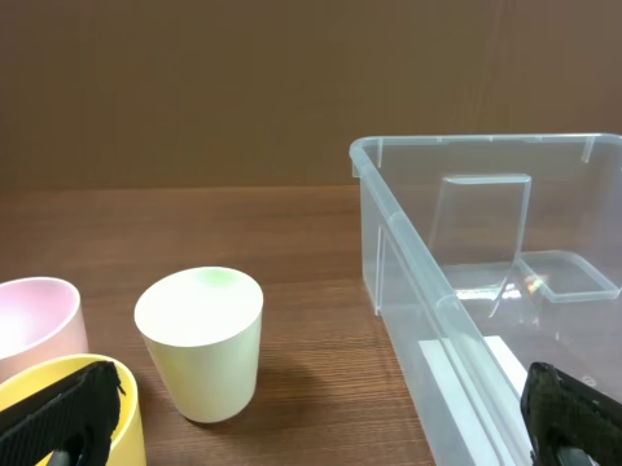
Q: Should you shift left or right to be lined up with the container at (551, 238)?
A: Looks like right.
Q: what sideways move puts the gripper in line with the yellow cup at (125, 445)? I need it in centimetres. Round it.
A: 9 centimetres left.
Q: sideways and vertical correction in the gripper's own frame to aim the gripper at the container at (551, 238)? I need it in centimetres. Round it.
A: Go 25 centimetres right and 13 centimetres down.
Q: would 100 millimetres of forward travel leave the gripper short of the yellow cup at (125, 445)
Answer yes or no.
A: No.
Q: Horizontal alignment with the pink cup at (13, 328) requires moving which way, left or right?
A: Looks like left.
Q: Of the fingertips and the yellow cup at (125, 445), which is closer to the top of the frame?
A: The fingertips are nearer the top of the frame than the yellow cup at (125, 445).
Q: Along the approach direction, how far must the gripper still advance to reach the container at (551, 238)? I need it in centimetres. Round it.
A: The container at (551, 238): 34 centimetres.
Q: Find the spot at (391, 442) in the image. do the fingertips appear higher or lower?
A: In the image, the fingertips appear higher than the spot at (391, 442).
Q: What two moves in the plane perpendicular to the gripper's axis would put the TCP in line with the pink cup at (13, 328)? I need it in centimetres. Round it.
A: Go 21 centimetres left and 11 centimetres down.
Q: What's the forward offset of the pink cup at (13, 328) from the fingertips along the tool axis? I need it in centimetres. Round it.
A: The pink cup at (13, 328): 15 centimetres.
